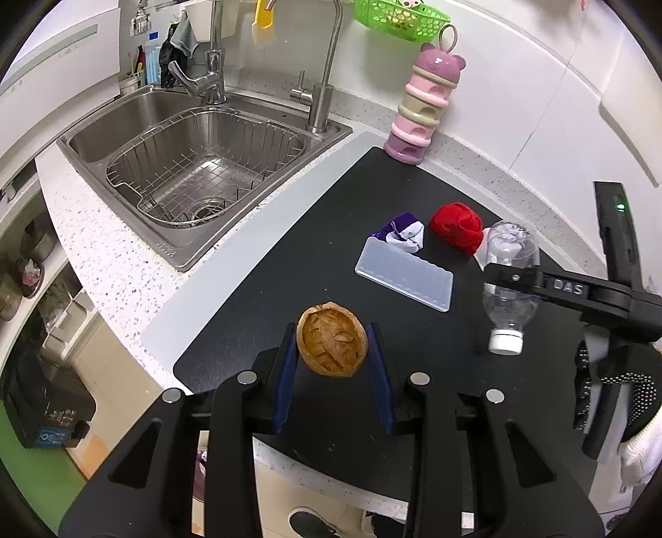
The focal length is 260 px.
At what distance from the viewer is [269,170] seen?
47.7cm

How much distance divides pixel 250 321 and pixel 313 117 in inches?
14.59

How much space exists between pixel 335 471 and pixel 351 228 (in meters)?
0.249

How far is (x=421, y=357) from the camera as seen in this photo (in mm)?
218

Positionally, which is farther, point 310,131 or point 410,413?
point 310,131

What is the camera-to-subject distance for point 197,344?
0.186 metres

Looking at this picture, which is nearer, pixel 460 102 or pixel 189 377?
pixel 189 377

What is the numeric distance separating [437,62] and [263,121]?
33.3cm

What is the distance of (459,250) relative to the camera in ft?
1.015

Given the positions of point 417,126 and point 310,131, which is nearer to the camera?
point 417,126

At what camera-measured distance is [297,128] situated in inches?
16.67

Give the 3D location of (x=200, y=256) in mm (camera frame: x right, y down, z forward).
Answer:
(-132, -12, 233)

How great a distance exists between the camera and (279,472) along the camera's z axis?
0.475 ft

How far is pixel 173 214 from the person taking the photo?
43.8 centimetres

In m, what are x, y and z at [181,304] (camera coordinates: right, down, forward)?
(-0.136, 0.034, 0.202)

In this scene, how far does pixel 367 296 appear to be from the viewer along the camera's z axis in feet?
0.800

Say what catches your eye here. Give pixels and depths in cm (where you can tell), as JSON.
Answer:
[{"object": "black mat", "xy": [290, 265], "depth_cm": 24.8}, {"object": "clear ridged lid", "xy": [404, 279]}, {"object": "red cloth", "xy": [457, 226], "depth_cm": 27.0}, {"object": "pink stacked container", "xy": [422, 112], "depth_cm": 32.6}, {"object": "steel sink", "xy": [186, 166], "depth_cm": 48.1}, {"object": "dark bin", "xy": [41, 410]}]

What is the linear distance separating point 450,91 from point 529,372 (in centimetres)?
41.4
